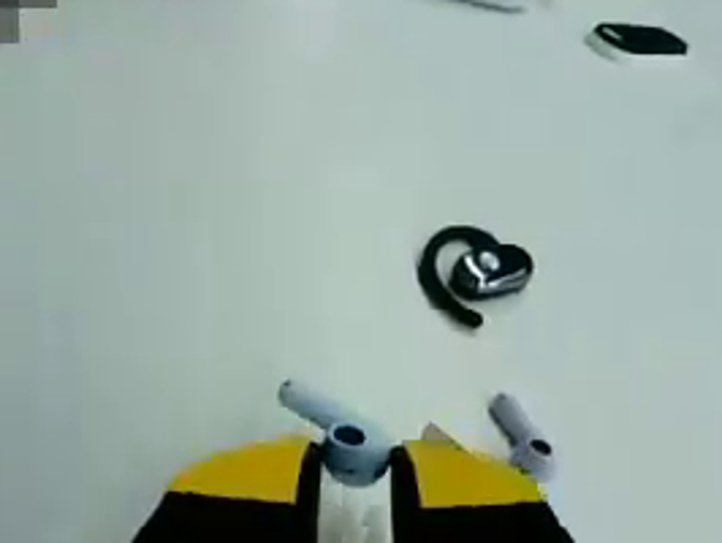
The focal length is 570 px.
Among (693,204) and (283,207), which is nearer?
(283,207)

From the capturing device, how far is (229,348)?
17.9 cm

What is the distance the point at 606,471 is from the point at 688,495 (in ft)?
0.113

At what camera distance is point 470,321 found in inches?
7.85

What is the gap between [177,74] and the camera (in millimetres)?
277

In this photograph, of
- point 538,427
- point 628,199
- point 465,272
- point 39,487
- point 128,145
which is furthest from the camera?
point 628,199

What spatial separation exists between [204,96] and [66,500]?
0.202 metres

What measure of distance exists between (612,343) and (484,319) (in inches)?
2.16

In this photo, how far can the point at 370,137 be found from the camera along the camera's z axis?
0.269 m

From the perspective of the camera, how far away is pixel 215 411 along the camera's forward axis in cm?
16.3

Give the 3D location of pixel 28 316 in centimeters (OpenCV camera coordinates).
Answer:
(-11.0, 1.9, 16.8)

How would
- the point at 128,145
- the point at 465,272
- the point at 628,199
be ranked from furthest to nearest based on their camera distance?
the point at 628,199, the point at 128,145, the point at 465,272

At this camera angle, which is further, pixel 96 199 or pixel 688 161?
pixel 688 161

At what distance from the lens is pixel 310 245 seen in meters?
0.215

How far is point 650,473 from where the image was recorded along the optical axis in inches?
6.68

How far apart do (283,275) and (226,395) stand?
0.171ft

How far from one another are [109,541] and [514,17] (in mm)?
445

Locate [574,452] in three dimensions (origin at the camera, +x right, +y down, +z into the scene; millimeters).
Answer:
(69, 61, 173)

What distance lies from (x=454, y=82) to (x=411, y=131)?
6.6cm

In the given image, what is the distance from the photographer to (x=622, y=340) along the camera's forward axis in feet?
0.683

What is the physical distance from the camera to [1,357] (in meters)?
0.156

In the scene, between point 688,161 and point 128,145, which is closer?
point 128,145

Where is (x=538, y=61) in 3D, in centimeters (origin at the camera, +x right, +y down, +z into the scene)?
(12.6, -14.4, 36.8)
